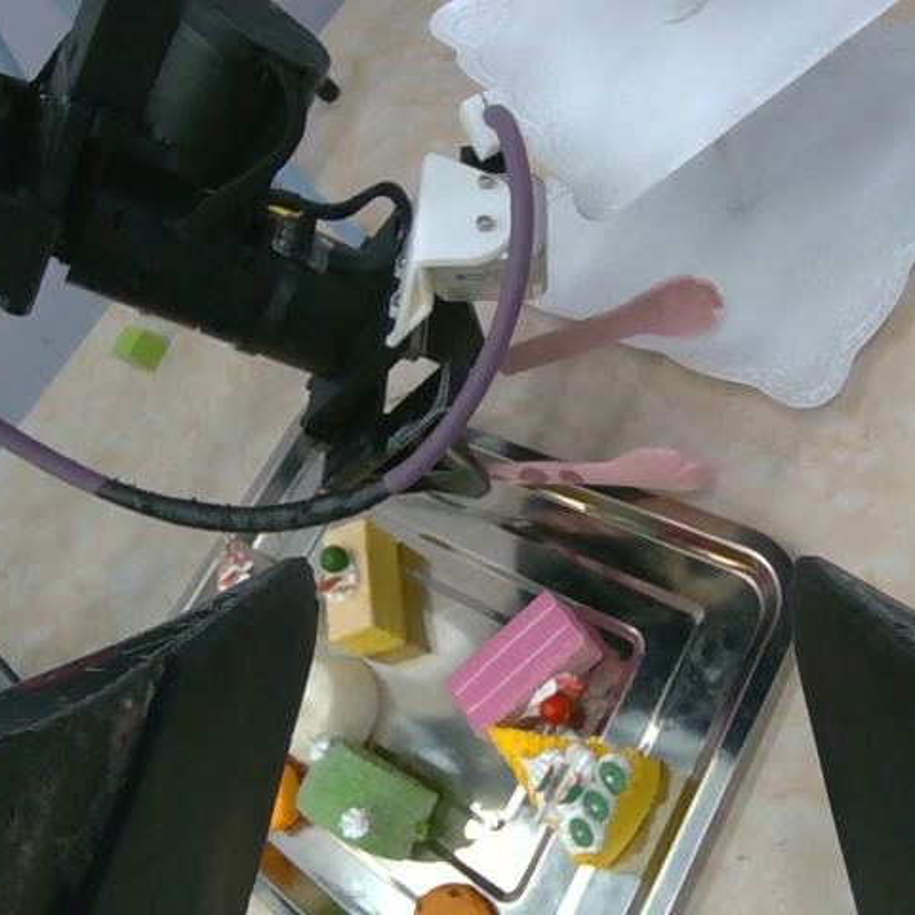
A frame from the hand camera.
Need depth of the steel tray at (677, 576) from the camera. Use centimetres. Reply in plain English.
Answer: The camera is separated from the steel tray at (677, 576) by 39.1 centimetres.
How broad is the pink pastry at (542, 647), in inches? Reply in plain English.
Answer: Width-wise, the pink pastry at (542, 647) comes in at 1.3 inches.
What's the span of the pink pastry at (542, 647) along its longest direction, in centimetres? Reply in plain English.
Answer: The estimated length of the pink pastry at (542, 647) is 6.7 centimetres.
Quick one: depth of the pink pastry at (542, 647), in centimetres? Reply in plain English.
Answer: The pink pastry at (542, 647) is at a depth of 37.3 centimetres.
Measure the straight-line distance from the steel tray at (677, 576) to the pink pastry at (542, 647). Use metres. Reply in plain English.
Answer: A string stretched from the steel tray at (677, 576) to the pink pastry at (542, 647) would measure 0.072 metres.
